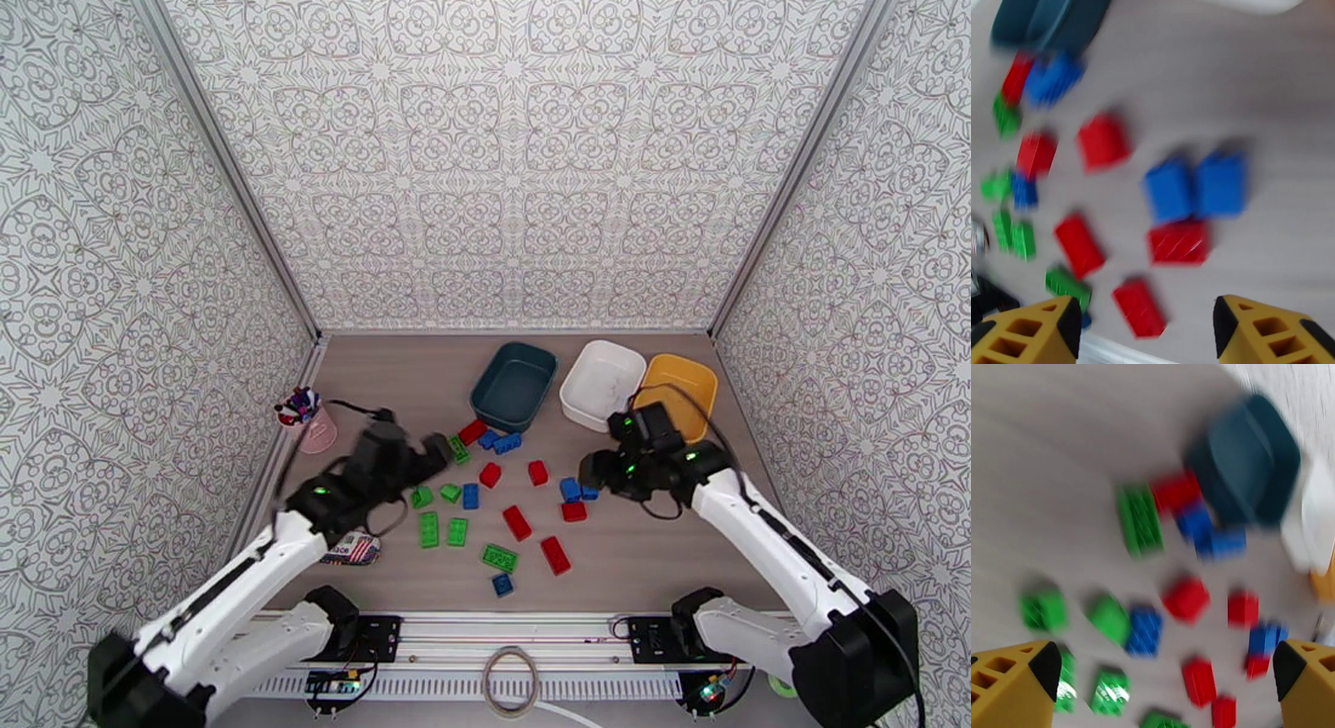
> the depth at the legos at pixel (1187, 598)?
~26.0 centimeters
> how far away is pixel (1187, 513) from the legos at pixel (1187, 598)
~9.8 centimeters
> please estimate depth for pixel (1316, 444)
~55.1 centimeters
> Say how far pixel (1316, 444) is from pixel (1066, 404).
~65.9 centimeters
